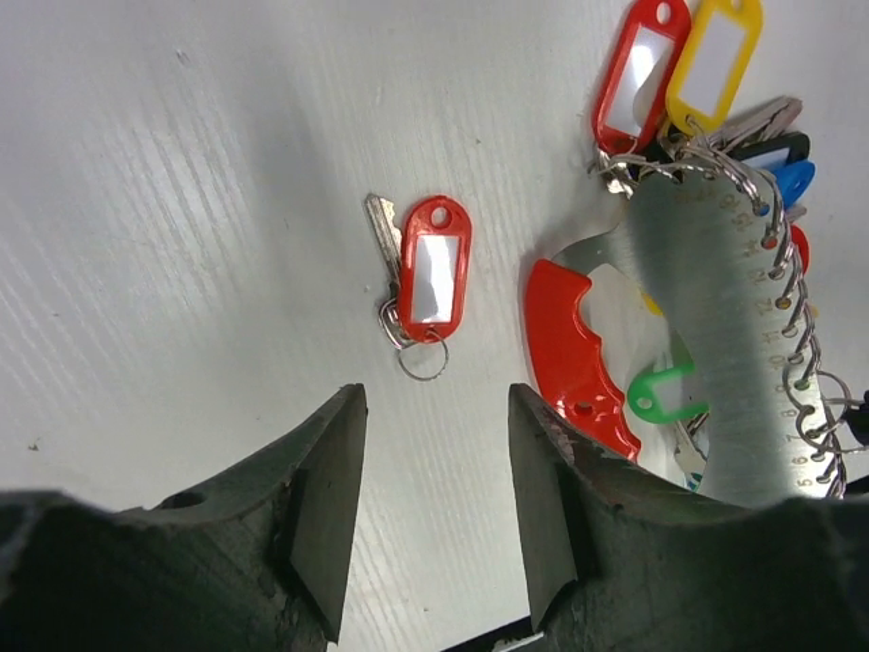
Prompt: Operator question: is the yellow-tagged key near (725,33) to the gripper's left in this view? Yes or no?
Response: No

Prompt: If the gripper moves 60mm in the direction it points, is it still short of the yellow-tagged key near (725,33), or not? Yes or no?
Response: Yes

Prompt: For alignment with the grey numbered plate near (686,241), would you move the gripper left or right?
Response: right

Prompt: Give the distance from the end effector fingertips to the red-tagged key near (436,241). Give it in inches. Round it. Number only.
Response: 2

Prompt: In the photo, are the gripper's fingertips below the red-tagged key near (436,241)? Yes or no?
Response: Yes

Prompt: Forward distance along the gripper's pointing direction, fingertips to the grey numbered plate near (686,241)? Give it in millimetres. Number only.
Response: 41

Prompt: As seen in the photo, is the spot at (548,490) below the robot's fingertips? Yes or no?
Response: Yes

